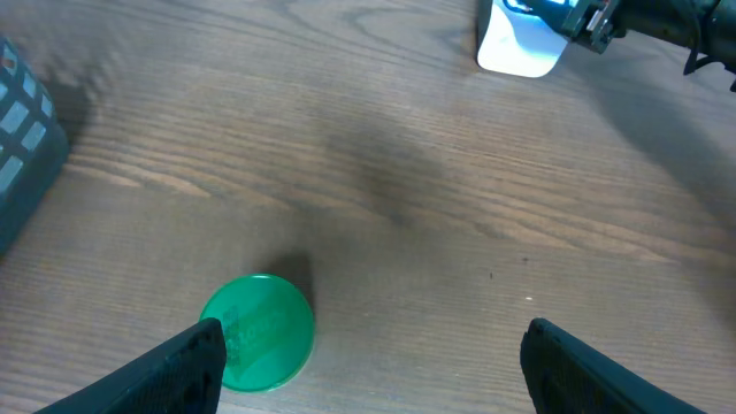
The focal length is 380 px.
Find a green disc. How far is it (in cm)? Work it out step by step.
Position in the image: (259, 306)
Endpoints: (242, 278), (280, 384)
Apparent size = sqrt((280 - 242)^2 + (384 - 278)^2) = 113 px
True size ≈ 6.2 cm
Distance from the camera = focal length * true size / apparent size = 380 * 6.2 / 113 = 20.8 cm
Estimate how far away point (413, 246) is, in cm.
33.1
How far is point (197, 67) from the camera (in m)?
0.38
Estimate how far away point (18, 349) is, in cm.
26.1
